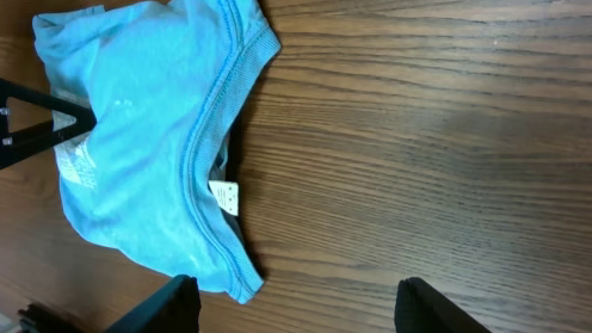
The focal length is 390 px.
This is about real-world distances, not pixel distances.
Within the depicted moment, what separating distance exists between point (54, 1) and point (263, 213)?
28.6cm

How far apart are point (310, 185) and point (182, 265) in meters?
0.133

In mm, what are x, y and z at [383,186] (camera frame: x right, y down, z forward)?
(56, 13, 248)

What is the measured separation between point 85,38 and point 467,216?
0.319 m

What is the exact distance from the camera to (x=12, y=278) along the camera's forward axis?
22.56 inches

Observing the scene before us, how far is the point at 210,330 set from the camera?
14.69 inches

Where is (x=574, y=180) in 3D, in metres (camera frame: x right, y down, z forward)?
(0.142, 0.007, 0.195)

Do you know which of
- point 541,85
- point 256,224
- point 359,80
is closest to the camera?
point 541,85

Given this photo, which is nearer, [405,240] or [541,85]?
[541,85]

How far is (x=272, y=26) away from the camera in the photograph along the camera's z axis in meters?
0.255

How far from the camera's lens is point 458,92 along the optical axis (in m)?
0.211

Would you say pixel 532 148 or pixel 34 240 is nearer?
pixel 532 148

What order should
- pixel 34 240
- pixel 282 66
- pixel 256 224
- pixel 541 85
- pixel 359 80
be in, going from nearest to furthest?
pixel 541 85 → pixel 359 80 → pixel 282 66 → pixel 256 224 → pixel 34 240

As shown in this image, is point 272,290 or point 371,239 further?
point 272,290

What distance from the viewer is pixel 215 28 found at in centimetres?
25.4

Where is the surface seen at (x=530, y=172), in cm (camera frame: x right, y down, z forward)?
(12.5, 0.3, 20.4)

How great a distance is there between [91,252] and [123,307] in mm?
72

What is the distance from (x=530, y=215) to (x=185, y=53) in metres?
0.236

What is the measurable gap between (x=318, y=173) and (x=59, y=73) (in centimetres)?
24.8

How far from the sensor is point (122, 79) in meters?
0.290

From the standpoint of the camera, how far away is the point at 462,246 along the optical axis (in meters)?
0.233

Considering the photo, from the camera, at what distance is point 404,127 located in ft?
0.758

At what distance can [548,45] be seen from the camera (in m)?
0.185
